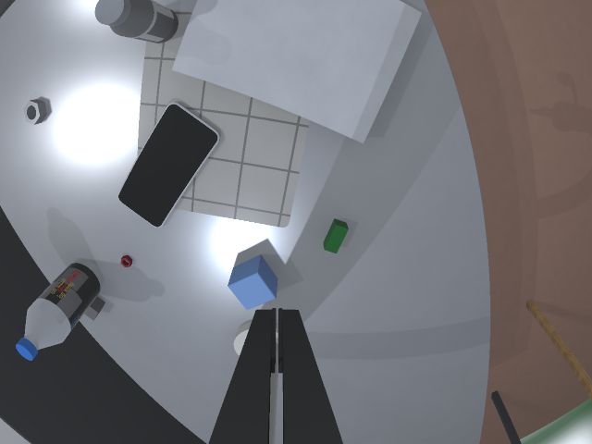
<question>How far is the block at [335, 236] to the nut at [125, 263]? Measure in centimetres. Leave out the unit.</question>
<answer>31.3</answer>
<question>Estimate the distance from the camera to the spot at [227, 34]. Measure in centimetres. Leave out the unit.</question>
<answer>28.0</answer>
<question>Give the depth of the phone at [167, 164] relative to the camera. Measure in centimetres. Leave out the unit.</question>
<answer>36.7</answer>
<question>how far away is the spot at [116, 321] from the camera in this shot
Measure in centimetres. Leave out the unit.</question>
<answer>49.3</answer>
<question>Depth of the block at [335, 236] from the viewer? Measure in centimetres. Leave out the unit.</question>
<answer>39.9</answer>
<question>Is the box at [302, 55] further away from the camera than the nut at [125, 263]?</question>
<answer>no</answer>
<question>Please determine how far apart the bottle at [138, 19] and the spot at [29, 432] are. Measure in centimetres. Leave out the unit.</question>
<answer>74.0</answer>
